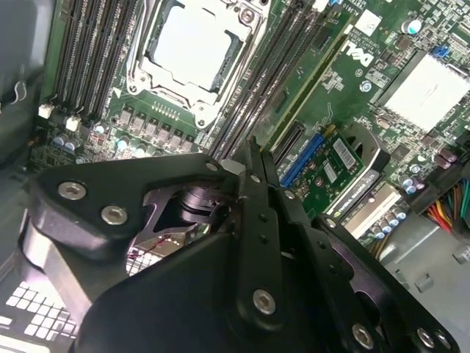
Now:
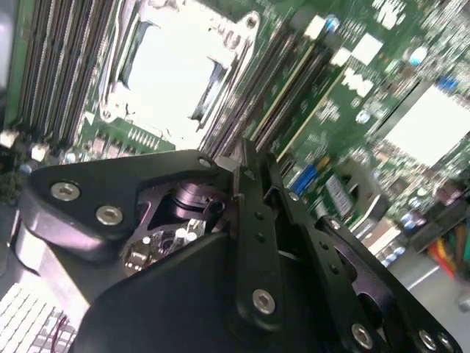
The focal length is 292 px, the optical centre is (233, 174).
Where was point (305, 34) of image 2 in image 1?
[313, 7]
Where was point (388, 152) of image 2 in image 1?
[389, 120]
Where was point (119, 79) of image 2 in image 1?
[145, 55]
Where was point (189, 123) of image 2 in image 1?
[207, 95]
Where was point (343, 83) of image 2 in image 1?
[347, 53]
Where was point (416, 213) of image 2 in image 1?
[416, 179]
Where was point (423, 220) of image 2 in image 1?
[422, 185]
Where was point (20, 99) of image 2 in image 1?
[56, 75]
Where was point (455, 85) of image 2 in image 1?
[449, 54]
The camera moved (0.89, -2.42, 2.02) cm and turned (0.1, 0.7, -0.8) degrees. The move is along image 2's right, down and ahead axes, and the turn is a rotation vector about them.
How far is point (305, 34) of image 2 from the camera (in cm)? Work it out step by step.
Same point in image 1: (313, 7)
Lens distortion: small
Corrected for the turn = (313, 7) rotated by (-0.1, -0.7, 0.8) degrees = (311, 9)
Shift in y = 9 - 34 = -25 px
Pixels from centre = 9 - 174 = -165 px
Depth = (focal length * move down - pixels from centre * move ahead) / shift = (292 * (-2.42) - (-165) * 2.02) / (-25) = (-706.64 - (-333.3)) / (-25) = -373.34 / (-25) = 14.9 cm
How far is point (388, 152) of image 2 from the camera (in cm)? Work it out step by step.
Same point in image 1: (389, 120)
Lens distortion: small
Corrected for the turn = (389, 120) rotated by (-0.1, -0.7, 0.8) degrees = (385, 123)
Shift in y = 123 - 152 = -29 px
Pixels from centre = 123 - 174 = -51 px
Depth = (focal length * move down - pixels from centre * move ahead) / shift = (292 * (-2.42) - (-51) * 2.02) / (-29) = (-706.64 - (-103.02)) / (-29) = -603.62 / (-29) = 20.8 cm
